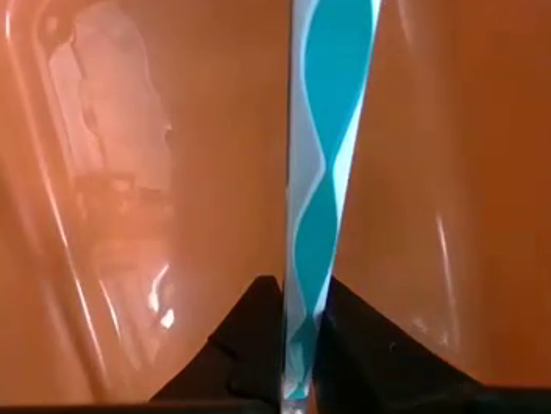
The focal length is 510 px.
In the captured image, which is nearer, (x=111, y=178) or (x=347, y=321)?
(x=347, y=321)

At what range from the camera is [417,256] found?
163 mm

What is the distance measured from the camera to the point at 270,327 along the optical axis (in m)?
0.08

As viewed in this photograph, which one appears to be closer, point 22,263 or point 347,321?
point 347,321

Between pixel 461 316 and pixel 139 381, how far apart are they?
0.10 meters

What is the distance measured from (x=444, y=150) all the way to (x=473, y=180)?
0.01 metres

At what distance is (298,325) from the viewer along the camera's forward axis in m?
0.08

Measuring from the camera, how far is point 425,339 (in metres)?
0.17

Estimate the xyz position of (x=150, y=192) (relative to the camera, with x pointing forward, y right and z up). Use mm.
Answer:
(150, -38, 4)

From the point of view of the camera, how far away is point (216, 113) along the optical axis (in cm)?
14.8

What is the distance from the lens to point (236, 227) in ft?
0.51

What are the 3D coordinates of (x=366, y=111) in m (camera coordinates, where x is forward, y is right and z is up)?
(0.154, 0.027, 0.029)

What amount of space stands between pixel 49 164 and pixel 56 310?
0.150 feet

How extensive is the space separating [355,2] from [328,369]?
0.168 ft

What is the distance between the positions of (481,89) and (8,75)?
13.2 centimetres

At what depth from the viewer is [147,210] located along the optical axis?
0.494 feet

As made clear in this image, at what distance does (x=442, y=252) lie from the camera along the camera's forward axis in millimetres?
163

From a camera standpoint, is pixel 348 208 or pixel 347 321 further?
pixel 348 208

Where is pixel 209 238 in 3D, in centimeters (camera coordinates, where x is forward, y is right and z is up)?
(15.5, -2.0, -1.0)

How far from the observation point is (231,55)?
5.76 inches
